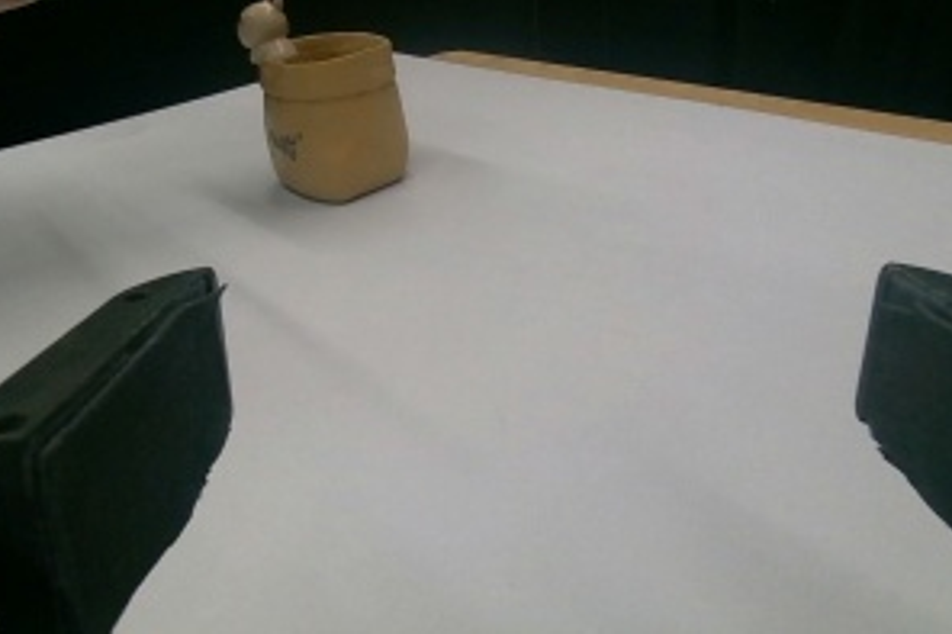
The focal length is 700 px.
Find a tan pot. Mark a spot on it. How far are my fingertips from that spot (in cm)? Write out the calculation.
Where the fingertips would meet: at (536, 288), depth ≈ 11.2 cm
Tan pot: at (332, 101), depth ≈ 35.7 cm
Forward = object depth − fingertip depth = 35.7 − 11.2 = 24.5 cm
Right of the fingertips ≈ -8.5 cm
Down from the fingertips ≈ -8.1 cm
Distance = √(forward² + right² + down²) = √(24.5² + (-8.5)² + (-8.1)²) = 27.2 cm
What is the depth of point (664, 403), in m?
0.220
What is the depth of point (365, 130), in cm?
37.0
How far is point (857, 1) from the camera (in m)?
1.509
